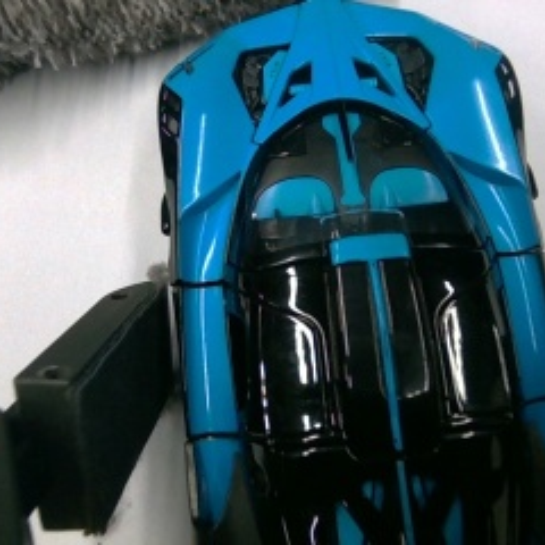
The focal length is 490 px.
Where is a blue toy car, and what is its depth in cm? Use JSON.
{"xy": [362, 298], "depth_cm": 6.8}
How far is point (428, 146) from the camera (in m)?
0.087
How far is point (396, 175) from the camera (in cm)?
8.5
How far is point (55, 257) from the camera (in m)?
0.106
